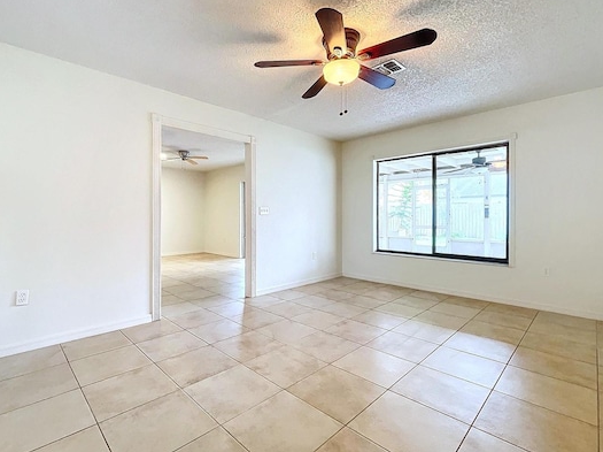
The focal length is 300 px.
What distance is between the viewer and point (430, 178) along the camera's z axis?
16.3 feet

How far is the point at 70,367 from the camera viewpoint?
2.23 meters

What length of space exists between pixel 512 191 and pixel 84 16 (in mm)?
4754

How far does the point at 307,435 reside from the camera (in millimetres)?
1604

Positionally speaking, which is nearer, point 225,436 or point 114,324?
point 225,436

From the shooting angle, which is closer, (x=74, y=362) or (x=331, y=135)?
(x=74, y=362)

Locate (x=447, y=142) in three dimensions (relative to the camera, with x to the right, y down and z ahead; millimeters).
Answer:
(2102, -1224, 4348)

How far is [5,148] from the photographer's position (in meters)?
2.35

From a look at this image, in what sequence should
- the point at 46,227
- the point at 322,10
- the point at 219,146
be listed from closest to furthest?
the point at 322,10
the point at 46,227
the point at 219,146

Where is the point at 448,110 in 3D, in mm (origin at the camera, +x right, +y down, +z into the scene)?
(1934, -1527, 3953)

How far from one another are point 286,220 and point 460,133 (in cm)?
278

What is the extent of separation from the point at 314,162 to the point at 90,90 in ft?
10.7

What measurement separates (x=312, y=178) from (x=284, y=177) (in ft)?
2.24

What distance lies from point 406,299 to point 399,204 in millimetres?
1956

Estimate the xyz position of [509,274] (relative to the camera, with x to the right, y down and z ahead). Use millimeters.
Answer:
(2670, 610, 3966)

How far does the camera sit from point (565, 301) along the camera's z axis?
142 inches

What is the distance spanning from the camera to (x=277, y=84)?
10.2ft

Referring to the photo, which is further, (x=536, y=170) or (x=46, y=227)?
(x=536, y=170)

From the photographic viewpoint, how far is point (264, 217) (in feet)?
14.3

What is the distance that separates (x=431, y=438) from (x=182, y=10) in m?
2.98

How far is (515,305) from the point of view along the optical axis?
391 centimetres

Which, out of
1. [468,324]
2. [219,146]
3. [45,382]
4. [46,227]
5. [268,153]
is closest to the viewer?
[45,382]

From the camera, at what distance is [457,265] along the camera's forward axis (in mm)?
4370
